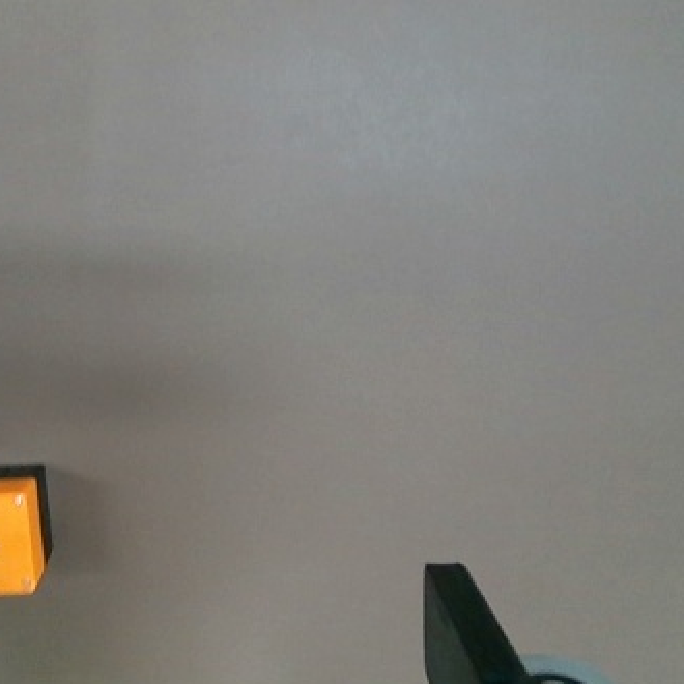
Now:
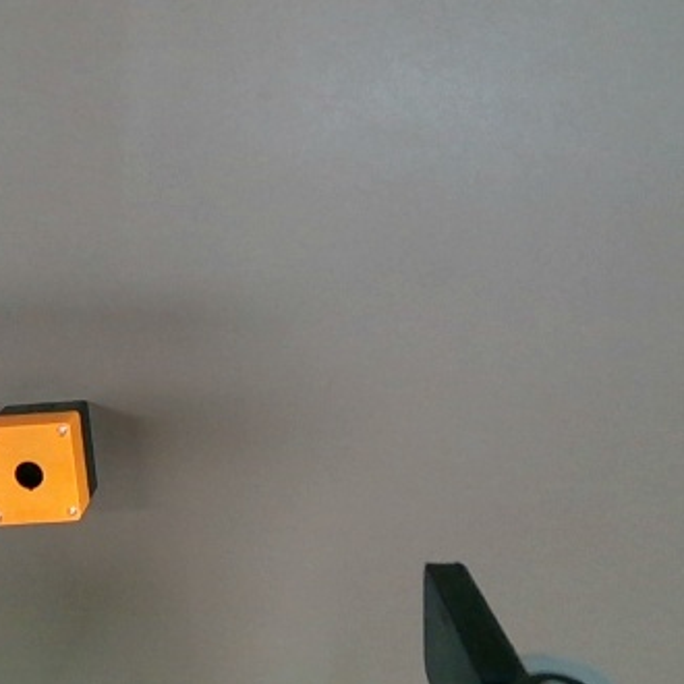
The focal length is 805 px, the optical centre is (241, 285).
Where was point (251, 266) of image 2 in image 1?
[215, 334]
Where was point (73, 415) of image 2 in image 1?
[29, 482]
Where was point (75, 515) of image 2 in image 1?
[30, 585]
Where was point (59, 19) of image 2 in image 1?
[24, 80]
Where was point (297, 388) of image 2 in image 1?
[258, 457]
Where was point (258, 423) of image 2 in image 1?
[217, 491]
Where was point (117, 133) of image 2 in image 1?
[81, 197]
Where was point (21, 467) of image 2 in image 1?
out of view
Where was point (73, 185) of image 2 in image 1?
[35, 248]
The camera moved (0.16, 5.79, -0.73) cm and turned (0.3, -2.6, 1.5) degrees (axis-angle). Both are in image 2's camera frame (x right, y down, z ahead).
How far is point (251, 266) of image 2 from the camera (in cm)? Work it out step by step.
Match in image 1: (215, 334)
Lens distortion: small
With the camera's turn undone = (215, 334) rotated by (-0.3, 2.6, -1.5) degrees = (253, 338)
Shift in y = 338 - 266 = 72 px
Pixels from centre = 338 - 285 = 53 px
Depth = (focal length * move down - pixels from centre * move ahead) / shift = (805 * 5.79 - 53 * (-0.73)) / 72 = (4660.95 - (-38.69)) / 72 = 4699.64 / 72 = 65.3 cm
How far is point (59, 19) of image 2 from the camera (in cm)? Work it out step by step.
Match in image 1: (24, 80)
Lens distortion: small
With the camera's turn undone = (24, 80) rotated by (-0.3, 2.6, -1.5) degrees = (58, 92)
Shift in y = 92 - 19 = 73 px
Pixels from centre = 92 - 285 = -193 px
Depth = (focal length * move down - pixels from centre * move ahead) / shift = (805 * 5.79 - (-193) * (-0.73)) / 73 = (4660.95 - 140.89) / 73 = 4520.06 / 73 = 61.9 cm
